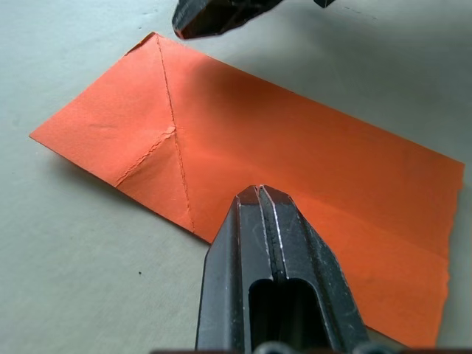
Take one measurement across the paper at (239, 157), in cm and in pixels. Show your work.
Physical size ~ 14.6 cm
Endpoints: (93, 84), (447, 261)
Size in pixels = sqrt((447 - 93)**2 + (261 - 84)**2) = 396 px
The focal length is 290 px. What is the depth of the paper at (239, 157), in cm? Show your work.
Depth = focal length * physical size / size in pixels = 290 * 14.6 / 396 = 10.7 cm
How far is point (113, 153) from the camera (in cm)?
10.2
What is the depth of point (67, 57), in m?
0.134
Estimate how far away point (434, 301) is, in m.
0.088
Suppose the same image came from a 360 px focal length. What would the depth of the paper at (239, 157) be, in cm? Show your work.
Depth = focal length * physical size / size in pixels = 360 * 14.6 / 396 = 13.3 cm
